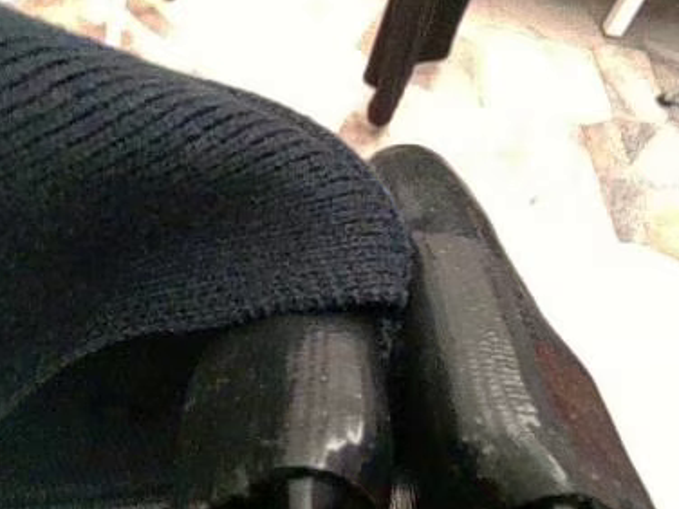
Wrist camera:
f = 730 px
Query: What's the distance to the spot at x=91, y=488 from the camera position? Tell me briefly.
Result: Depth: 0.076 meters.
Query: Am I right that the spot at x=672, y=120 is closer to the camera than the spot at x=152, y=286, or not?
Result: no
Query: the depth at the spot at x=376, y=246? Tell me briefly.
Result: Approximately 0.065 meters.
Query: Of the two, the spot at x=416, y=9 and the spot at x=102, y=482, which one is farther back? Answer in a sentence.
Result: My answer is the spot at x=416, y=9.
